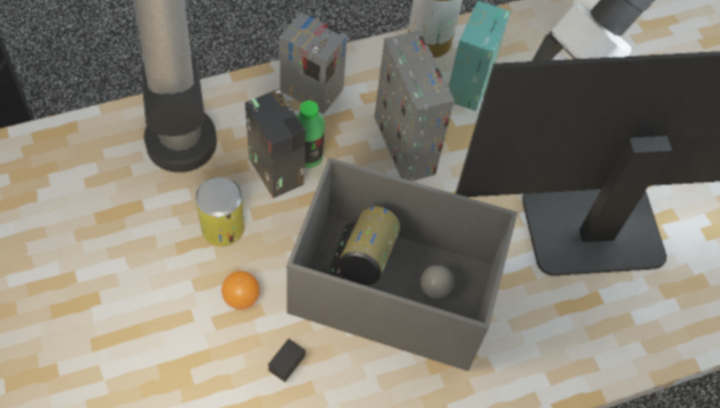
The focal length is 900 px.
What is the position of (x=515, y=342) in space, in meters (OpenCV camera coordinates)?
(0.246, 0.220, 1.454)

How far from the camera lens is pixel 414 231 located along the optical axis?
150.3 cm

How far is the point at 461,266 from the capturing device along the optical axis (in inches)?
59.57

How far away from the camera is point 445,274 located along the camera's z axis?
1.446 metres

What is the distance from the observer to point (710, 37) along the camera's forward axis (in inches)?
71.28

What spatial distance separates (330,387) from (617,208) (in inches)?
20.93

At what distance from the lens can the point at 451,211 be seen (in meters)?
1.419

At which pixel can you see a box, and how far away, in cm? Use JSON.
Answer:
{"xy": [412, 106], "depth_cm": 142.7}

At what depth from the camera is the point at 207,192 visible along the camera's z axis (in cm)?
143.0

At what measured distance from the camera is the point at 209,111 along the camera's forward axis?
64.82 inches

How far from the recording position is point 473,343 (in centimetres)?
133.3

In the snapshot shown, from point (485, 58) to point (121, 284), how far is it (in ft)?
2.363

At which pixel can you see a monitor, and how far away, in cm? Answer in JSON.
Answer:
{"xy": [642, 139], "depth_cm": 132.5}

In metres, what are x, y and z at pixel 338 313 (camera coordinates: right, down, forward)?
(-0.034, 0.168, 1.389)
